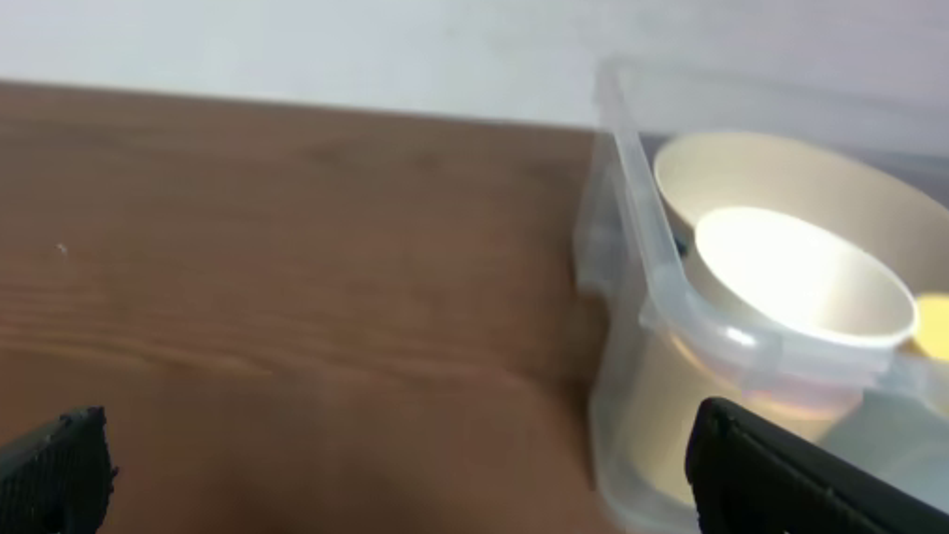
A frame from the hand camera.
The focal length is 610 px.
Query: whats the distance gripper tips -> the container near (865, 402)
Result: 19.0 cm.
